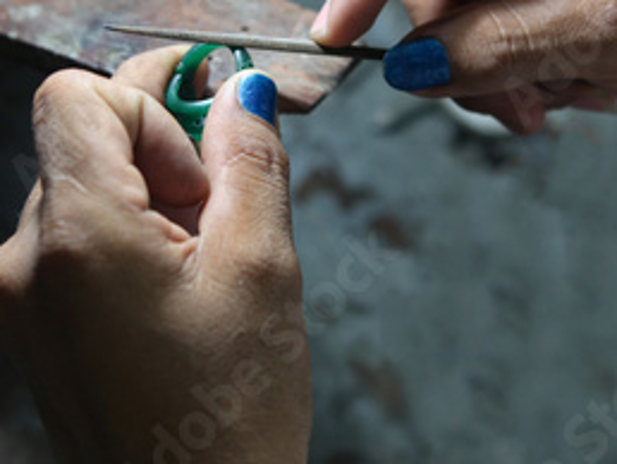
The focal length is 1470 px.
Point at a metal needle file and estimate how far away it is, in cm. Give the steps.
Pixel: (252, 41)
Edge pixels: (106, 27), (386, 53)
Size in the image = √((386 - 106)² + (53 - 27)²) = 281 px
Real size ≈ 8.3 cm
Distance = focal length × real size / size in the image = 1470 × 8.3 / 281 = 43.4 cm
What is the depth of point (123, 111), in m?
0.39
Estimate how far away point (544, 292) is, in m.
0.60
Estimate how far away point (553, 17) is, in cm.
44.1
